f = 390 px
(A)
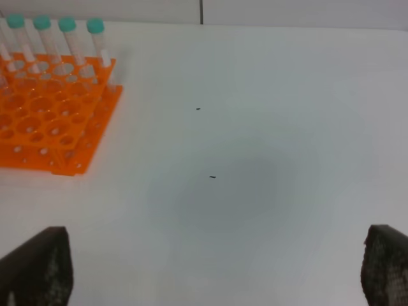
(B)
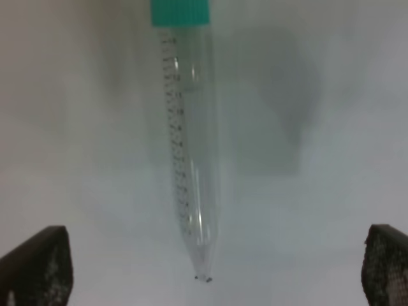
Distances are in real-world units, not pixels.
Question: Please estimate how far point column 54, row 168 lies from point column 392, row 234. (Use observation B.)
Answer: 5.4 inches

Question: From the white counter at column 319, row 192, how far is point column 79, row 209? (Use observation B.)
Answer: 4.3 inches

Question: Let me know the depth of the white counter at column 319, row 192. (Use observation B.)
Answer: 7.0 inches

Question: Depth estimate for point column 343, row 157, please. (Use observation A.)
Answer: 19.2 inches

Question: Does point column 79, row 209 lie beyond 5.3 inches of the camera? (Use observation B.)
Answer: yes

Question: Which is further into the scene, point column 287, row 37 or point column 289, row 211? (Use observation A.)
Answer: point column 287, row 37

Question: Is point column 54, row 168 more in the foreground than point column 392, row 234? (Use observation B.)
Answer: no

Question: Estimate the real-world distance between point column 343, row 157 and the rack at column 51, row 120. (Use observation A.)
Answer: 14.2 inches

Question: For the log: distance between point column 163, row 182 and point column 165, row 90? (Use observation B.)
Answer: 1.6 inches

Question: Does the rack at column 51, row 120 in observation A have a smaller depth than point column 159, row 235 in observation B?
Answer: no

